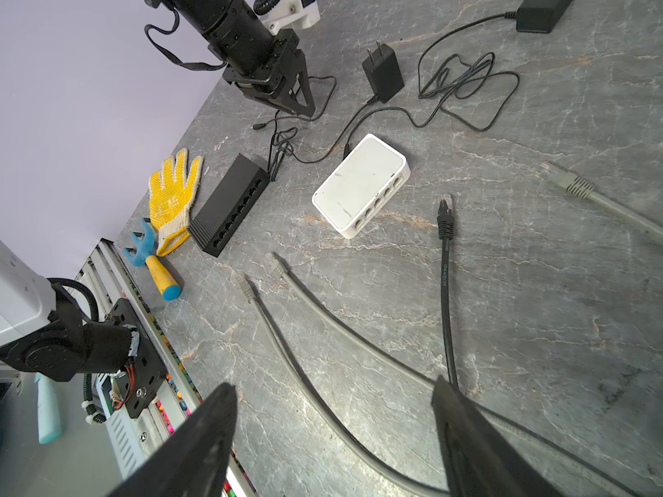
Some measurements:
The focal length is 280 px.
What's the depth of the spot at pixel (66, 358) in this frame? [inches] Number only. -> 13.7
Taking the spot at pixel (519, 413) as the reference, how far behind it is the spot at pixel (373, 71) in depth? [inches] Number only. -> 4.6
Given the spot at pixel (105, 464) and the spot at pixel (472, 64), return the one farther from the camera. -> spot at pixel (105, 464)
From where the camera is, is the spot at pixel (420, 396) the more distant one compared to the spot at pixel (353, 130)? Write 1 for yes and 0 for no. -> 0
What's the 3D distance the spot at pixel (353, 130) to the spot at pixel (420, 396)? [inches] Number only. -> 11.7
